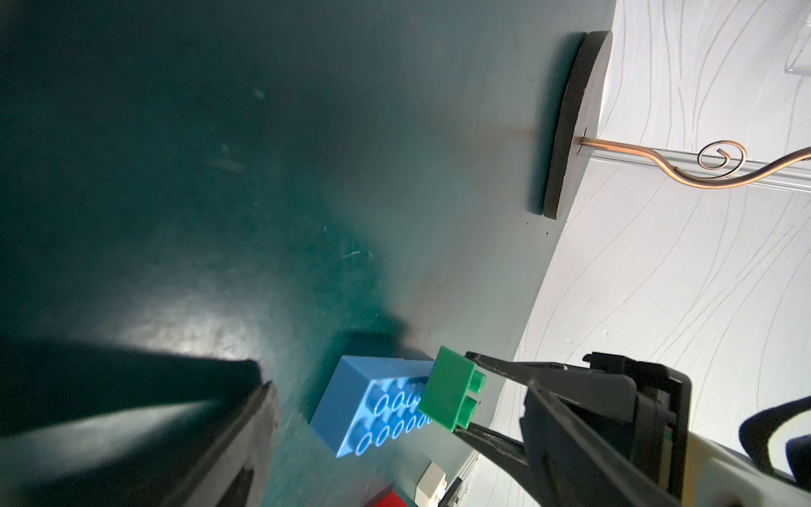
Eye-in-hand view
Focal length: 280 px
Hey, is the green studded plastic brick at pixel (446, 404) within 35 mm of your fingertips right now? No.
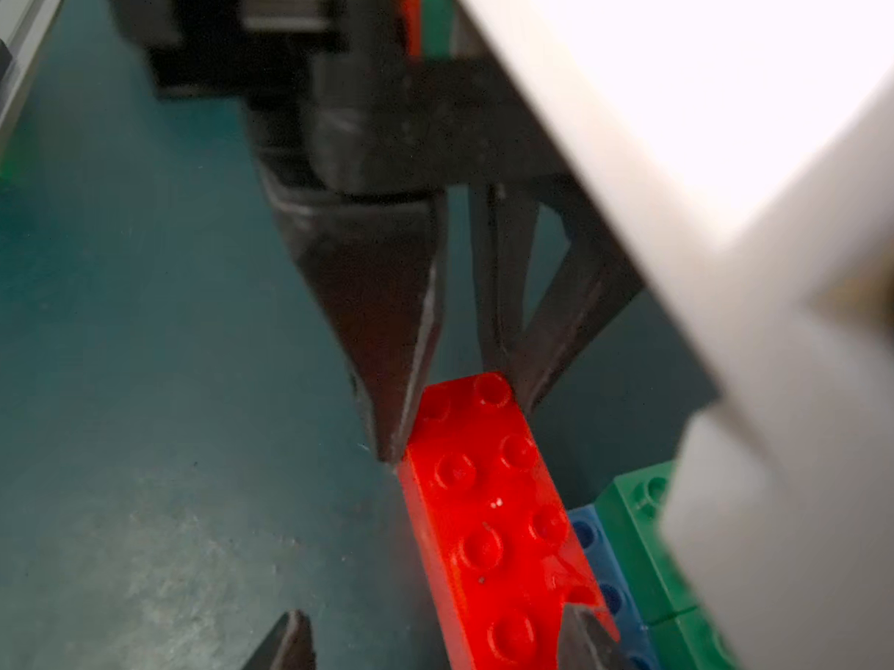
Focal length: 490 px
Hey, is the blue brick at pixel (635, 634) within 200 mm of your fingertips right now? Yes.
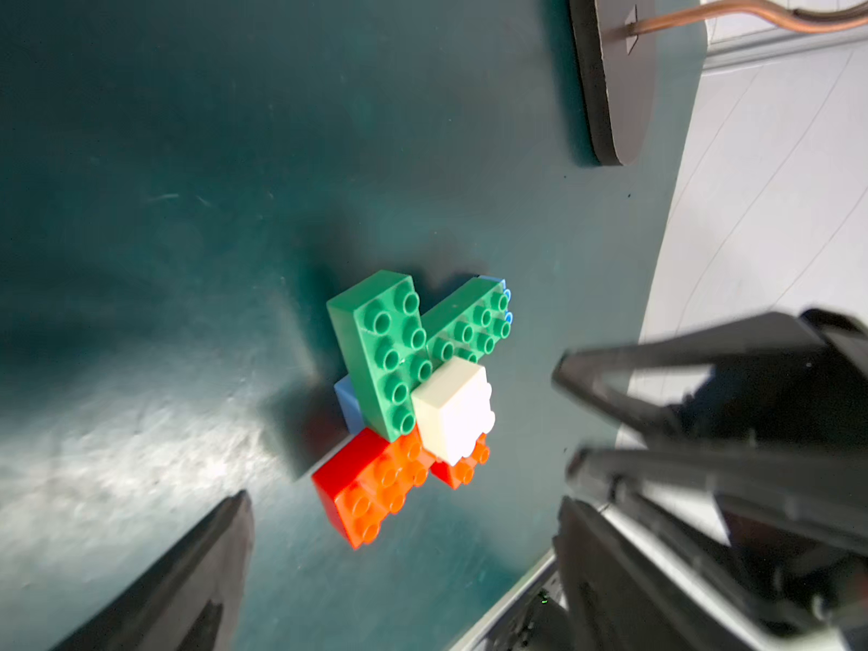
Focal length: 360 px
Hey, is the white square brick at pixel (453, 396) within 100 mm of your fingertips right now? Yes.
